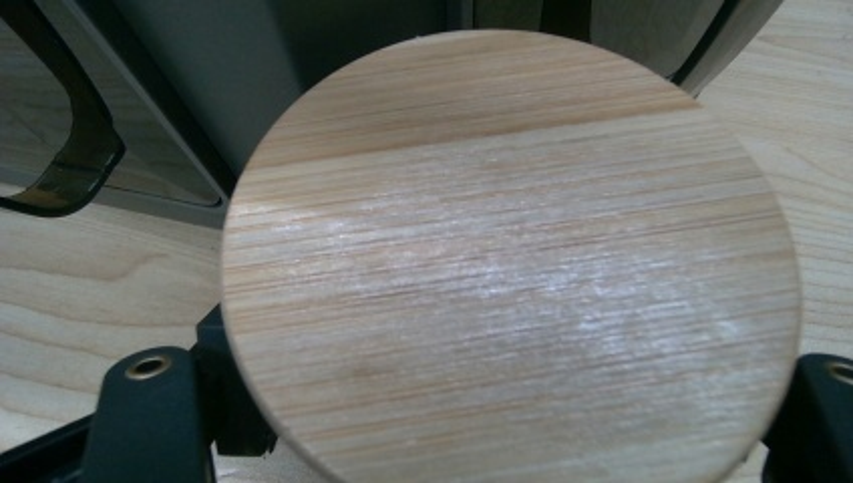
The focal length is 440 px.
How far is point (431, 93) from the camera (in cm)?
7.7
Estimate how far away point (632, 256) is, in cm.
6.5
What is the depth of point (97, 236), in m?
0.155
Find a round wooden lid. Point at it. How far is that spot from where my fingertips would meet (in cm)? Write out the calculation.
Where the fingertips would meet: at (460, 267), depth ≈ 11.2 cm
Round wooden lid: at (509, 262), depth ≈ 6.5 cm
Ahead = object depth - fingertip depth = 6.5 - 11.2 = -4.7 cm
Right of the fingertips ≈ 0.4 cm
Down from the fingertips ≈ -0.3 cm
Straight-line distance = √(ahead² + right² + down²) = √((-4.7)² + 0.4² + (-0.3)²) = 4.7 cm
